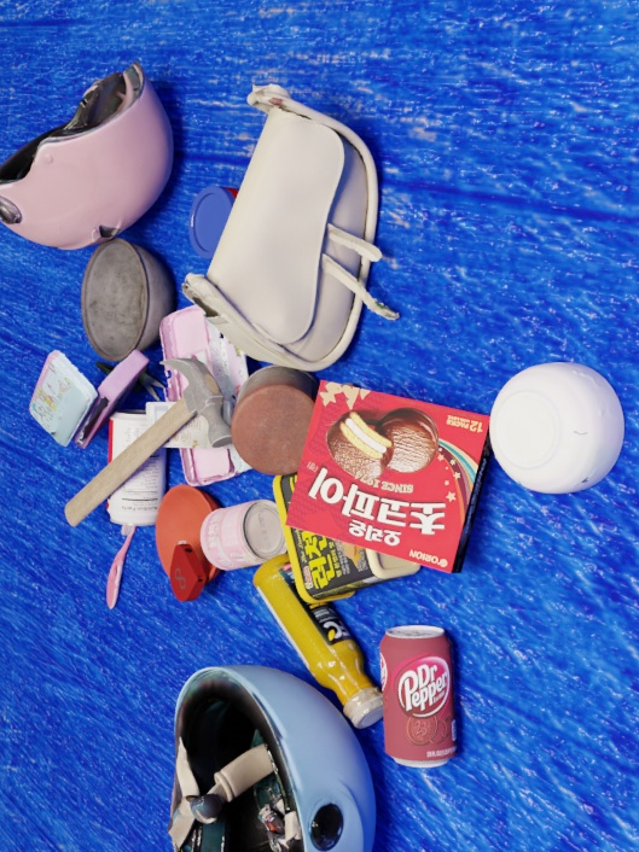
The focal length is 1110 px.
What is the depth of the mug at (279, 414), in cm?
106.5
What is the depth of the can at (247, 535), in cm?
117.3
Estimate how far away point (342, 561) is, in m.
1.009
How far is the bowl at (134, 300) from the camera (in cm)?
132.5
